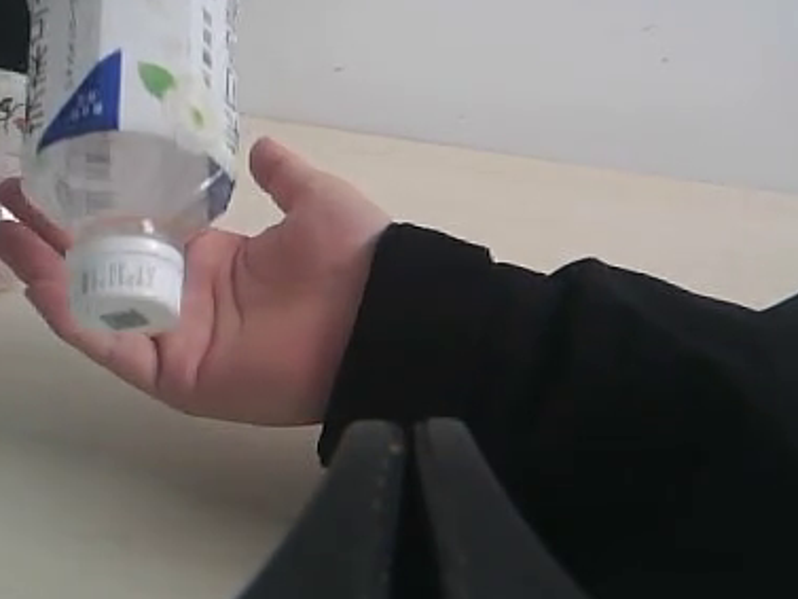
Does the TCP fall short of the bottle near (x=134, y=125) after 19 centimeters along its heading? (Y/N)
N
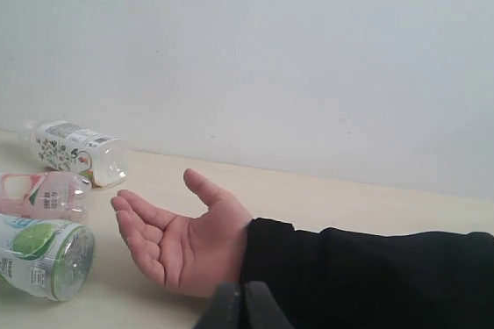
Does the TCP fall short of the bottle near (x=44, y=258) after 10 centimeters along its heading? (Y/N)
Y
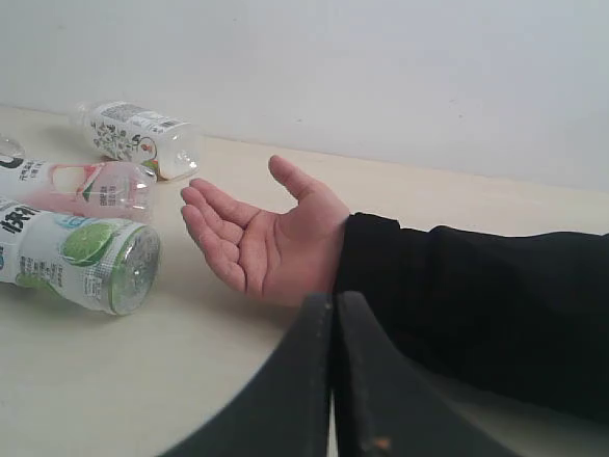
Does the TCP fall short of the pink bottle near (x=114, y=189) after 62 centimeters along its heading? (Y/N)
N
